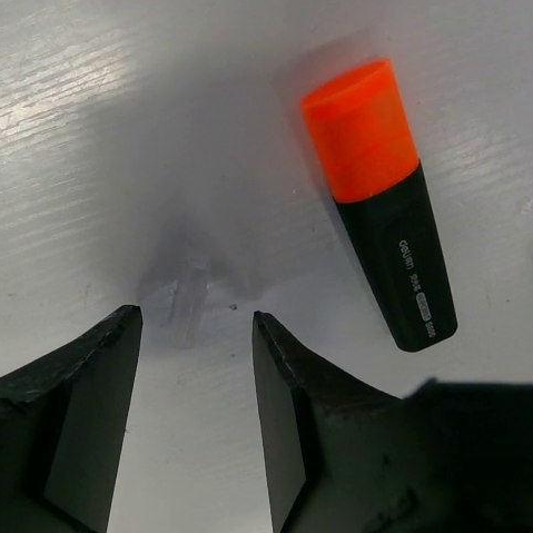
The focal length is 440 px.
The width of the orange-capped marker is 26 mm.
